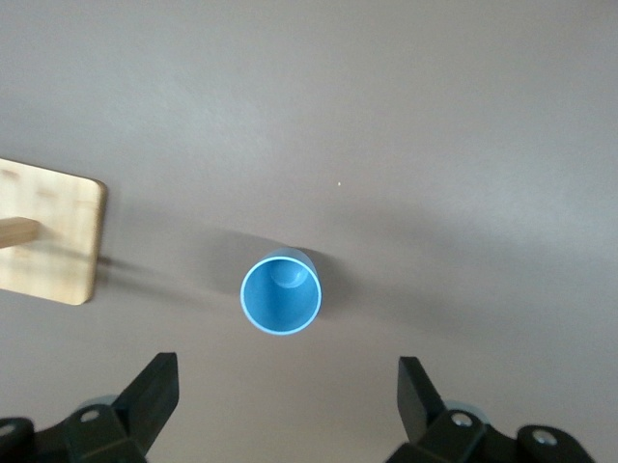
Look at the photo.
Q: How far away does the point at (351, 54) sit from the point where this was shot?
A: ~16.7 inches
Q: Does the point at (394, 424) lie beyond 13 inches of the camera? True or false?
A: true
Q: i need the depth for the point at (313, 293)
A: ~16.6 inches
